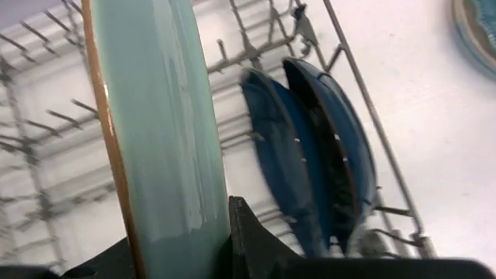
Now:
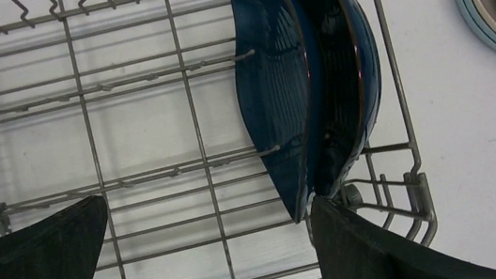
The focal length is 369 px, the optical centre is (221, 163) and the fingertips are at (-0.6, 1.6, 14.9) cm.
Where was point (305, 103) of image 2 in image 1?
[308, 183]
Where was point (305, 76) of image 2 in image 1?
[304, 163]
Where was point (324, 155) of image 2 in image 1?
[339, 213]
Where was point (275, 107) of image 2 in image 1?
[292, 176]
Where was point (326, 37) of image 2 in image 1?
[315, 127]
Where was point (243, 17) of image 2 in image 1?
[253, 100]
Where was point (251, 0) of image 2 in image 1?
[257, 88]
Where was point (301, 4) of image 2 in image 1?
[294, 96]
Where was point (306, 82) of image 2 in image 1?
[305, 167]
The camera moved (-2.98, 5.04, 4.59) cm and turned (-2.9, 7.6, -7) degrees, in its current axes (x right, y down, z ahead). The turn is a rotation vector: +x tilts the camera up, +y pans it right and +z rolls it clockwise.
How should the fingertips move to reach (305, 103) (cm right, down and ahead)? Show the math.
Same point in image 1: (308, 183)
Lens distortion: small
Without the rotation = (308, 183) rotated by (2.9, -7.6, 7) degrees = (256, 171)
Disparity in y = 171 - 103 = 68 px
Pixels from centre = 171 - 163 = 8 px
Depth = (focal length · move down - pixels from centre · move ahead) / disparity = (369 · 5.04 - 8 · 4.59) / 68 = (1859.76 - 36.72) / 68 = 1823.04 / 68 = 26.8 cm
Right of the camera = (x - centre x) · depth / focal length = (305 - 221) · 26.8 / 369 = 6.1 cm
Down from the camera = (y - centre y) · depth / focal length = (103 - 163) · 26.8 / 369 = -4.4 cm
From the fingertips = (right, down, depth) - fingertips = (6.1, -4.4, 26.8) - (-0.6, 1.6, 14.9) = (6.7, -6.0, 11.9) cm
Between the fingers? no
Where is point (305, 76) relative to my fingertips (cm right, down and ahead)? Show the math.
Same point in image 1: (304, 163)
Lens distortion: small
Without the rotation = (304, 163) rotated by (2.9, -7.6, 7) degrees = (254, 151)
Disparity in y = 151 - 76 = 75 px
Pixels from centre = 151 - 163 = -12 px
Depth = (focal length · move down - pixels from centre · move ahead) / disparity = (369 · 5.04 - (-12) · 4.59) / 75 = (1859.76 - (-55.08)) / 75 = 1914.84 / 75 = 25.5 cm
Right of the camera = (x - centre x) · depth / focal length = (305 - 221) · 25.5 / 369 = 5.8 cm
Down from the camera = (y - centre y) · depth / focal length = (76 - 163) · 25.5 / 369 = -6.0 cm
From the fingertips = (right, down, depth) - fingertips = (5.8, -6.0, 25.5) - (-0.6, 1.6, 14.9) = (6.4, -7.6, 10.6) cm
Between the fingers? no
